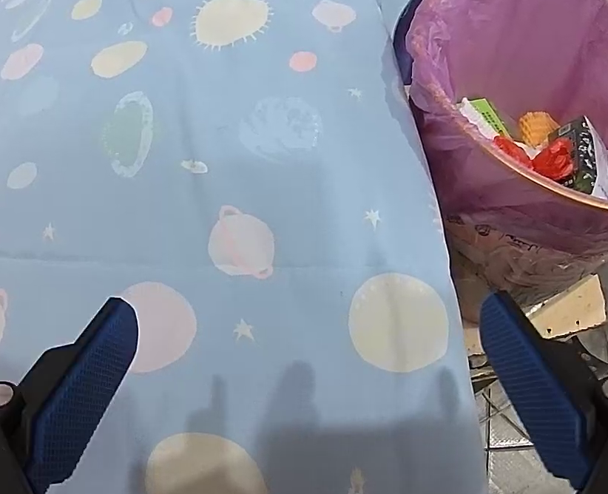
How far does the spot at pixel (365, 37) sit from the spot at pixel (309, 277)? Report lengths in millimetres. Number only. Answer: 194
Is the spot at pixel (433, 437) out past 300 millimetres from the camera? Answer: No.
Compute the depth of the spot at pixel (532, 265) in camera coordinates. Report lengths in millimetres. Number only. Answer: 288
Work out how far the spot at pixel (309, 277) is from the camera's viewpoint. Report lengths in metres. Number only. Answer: 0.224
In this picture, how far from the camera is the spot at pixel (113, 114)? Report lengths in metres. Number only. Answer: 0.280
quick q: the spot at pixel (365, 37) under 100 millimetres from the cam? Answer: No.
